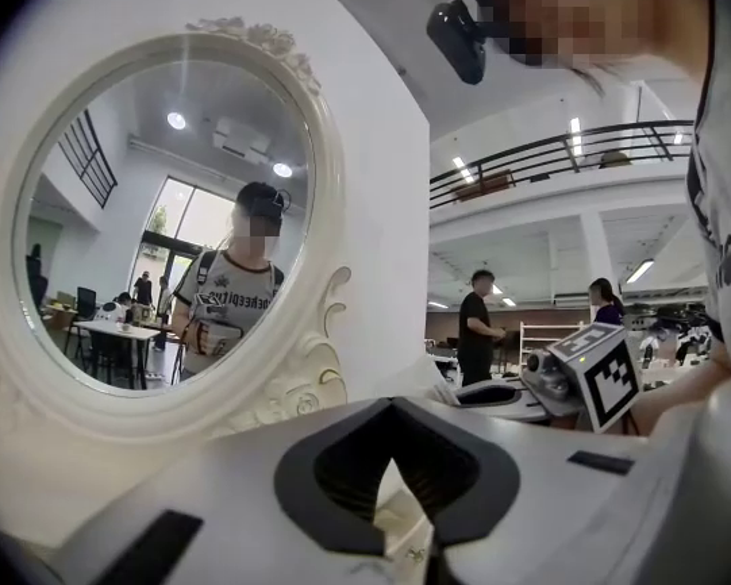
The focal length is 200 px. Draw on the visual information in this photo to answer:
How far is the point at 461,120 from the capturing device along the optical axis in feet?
8.135

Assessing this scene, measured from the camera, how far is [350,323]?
0.378 metres

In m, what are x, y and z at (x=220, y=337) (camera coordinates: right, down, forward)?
(-0.185, 0.055, 0.230)

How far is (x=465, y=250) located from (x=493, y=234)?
623 mm

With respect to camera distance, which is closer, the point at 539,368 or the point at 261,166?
the point at 539,368

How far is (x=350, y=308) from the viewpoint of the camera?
38.1 cm

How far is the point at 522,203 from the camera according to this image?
1.874 metres

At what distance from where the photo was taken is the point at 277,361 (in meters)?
0.256

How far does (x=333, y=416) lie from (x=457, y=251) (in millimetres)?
3222

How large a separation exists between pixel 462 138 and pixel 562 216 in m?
2.223

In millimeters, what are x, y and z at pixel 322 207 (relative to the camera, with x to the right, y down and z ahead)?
(-71, -139, 317)

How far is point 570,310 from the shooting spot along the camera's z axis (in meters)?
3.064

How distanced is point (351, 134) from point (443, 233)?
2.481 m

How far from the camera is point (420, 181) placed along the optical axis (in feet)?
2.024

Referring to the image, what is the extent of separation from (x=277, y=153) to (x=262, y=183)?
0.068m

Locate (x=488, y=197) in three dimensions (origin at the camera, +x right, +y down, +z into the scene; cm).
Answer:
(147.7, -117.5, 211.5)

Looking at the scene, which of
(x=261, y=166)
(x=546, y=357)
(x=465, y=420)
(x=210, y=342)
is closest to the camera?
(x=465, y=420)

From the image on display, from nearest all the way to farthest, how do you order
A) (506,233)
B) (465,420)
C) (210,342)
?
(465,420)
(210,342)
(506,233)

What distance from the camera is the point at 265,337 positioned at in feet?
0.813

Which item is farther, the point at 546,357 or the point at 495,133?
the point at 495,133

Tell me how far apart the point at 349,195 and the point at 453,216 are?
2.468 m

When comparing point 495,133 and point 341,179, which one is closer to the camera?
point 341,179

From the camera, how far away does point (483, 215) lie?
221.1cm
